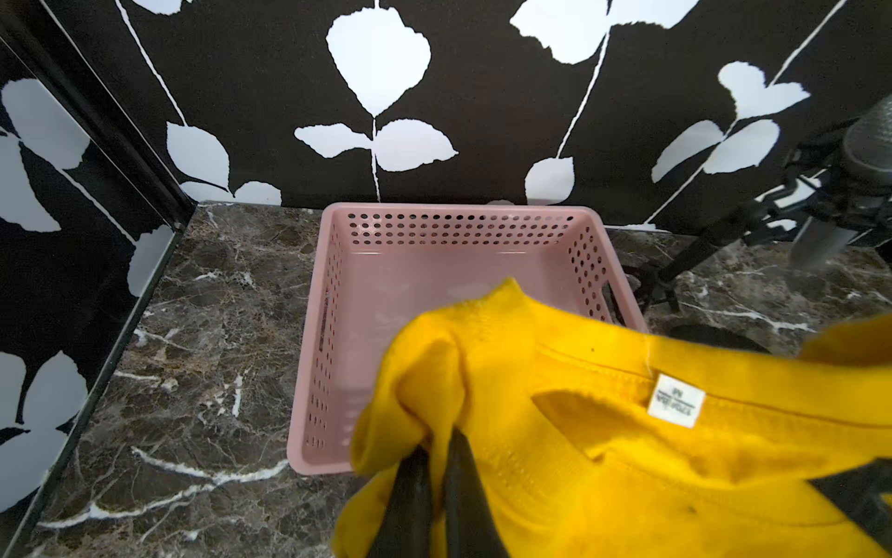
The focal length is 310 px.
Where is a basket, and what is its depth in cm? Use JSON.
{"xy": [332, 232], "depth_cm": 35.5}
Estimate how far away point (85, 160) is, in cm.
34.1
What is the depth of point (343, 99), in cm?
34.2
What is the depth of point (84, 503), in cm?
27.1
